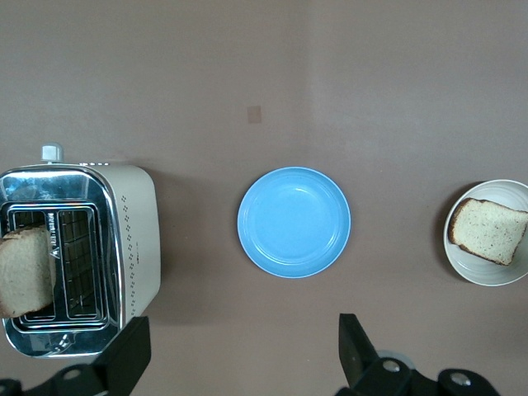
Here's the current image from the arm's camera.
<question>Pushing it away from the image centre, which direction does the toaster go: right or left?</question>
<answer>left</answer>
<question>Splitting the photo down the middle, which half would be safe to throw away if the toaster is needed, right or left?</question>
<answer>right</answer>
